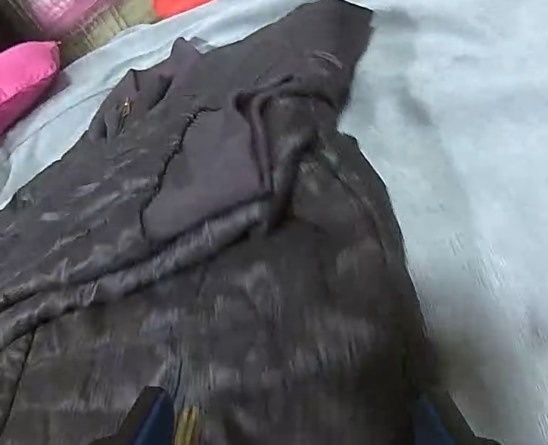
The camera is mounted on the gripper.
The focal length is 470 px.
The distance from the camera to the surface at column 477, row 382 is 147 millimetres.
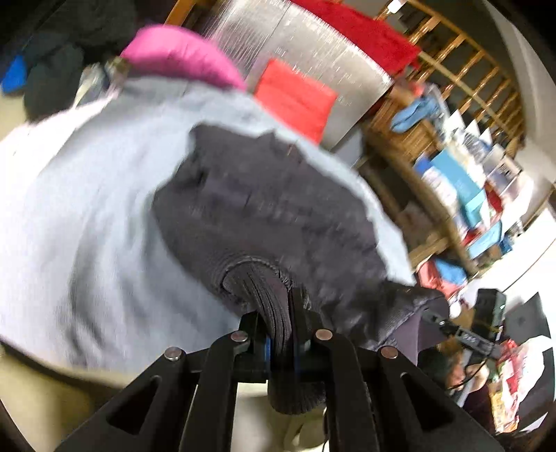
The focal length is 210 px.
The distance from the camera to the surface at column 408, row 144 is 785 millimetres.
